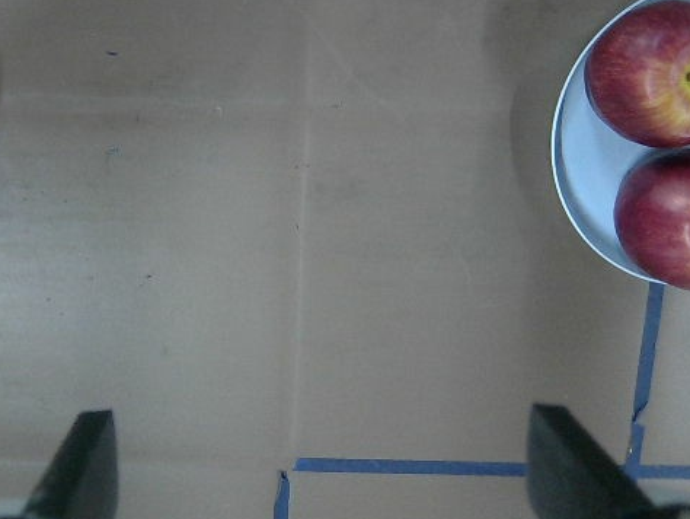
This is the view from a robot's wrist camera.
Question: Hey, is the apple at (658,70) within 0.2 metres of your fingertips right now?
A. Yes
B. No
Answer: B

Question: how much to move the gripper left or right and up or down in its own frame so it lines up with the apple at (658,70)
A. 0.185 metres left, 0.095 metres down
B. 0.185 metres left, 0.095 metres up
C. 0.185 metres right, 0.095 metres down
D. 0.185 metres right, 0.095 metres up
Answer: D

